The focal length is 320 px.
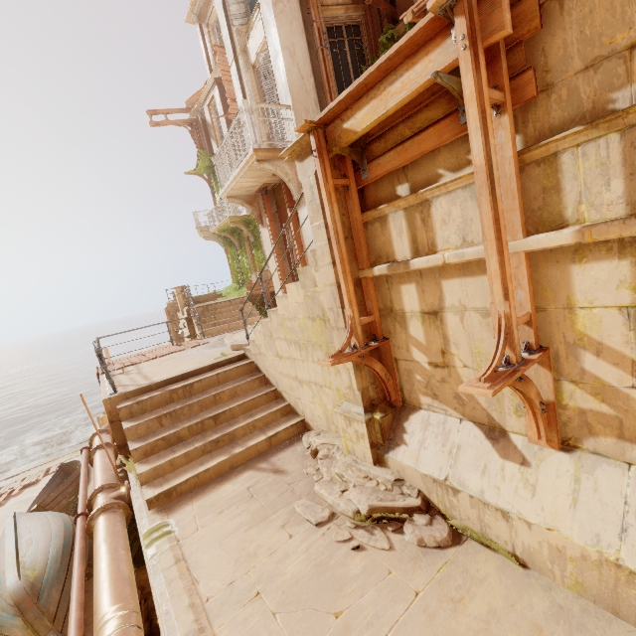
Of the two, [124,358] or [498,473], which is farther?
[124,358]

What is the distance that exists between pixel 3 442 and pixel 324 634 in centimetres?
3814

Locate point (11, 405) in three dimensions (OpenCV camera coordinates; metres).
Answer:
(-40.61, 11.65, 42.12)

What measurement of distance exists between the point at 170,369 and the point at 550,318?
25.8 ft

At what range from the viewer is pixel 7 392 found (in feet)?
177

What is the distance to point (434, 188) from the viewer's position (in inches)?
122

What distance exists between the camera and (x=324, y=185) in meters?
3.62

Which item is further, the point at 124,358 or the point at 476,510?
the point at 124,358

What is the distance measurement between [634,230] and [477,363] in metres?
1.63

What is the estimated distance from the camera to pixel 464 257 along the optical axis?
115 inches

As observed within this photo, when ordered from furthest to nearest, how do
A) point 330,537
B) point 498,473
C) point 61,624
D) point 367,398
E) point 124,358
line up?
point 124,358, point 61,624, point 367,398, point 330,537, point 498,473

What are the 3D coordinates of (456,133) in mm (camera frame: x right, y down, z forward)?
(1225, -1629, 2811)

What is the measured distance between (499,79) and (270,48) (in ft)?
26.4

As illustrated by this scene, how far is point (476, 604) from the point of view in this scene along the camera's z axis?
8.71 ft

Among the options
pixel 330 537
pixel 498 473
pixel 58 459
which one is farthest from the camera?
pixel 58 459

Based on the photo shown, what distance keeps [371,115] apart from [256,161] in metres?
5.30

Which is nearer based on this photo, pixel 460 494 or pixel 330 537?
pixel 460 494

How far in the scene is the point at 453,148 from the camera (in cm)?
294

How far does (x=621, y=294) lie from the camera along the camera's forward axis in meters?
2.23

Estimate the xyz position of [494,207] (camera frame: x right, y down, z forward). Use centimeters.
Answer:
(128, -80, 230)

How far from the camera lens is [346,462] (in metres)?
4.54

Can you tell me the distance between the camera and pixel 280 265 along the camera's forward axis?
33.6 feet

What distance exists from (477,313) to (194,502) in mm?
4730
